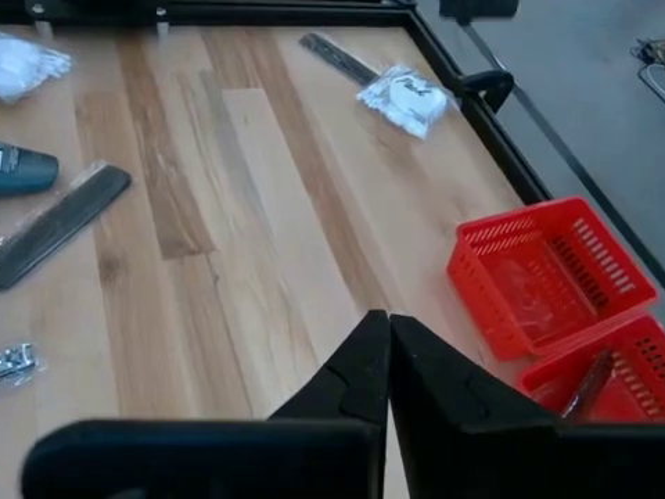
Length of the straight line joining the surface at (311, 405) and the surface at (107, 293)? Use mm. 301 mm.
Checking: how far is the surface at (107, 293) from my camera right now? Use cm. 32.1 cm.
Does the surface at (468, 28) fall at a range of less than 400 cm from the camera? Yes.
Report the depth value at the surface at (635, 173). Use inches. 85.5 in.
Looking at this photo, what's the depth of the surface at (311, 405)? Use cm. 6.2 cm.
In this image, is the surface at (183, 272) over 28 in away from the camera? No.
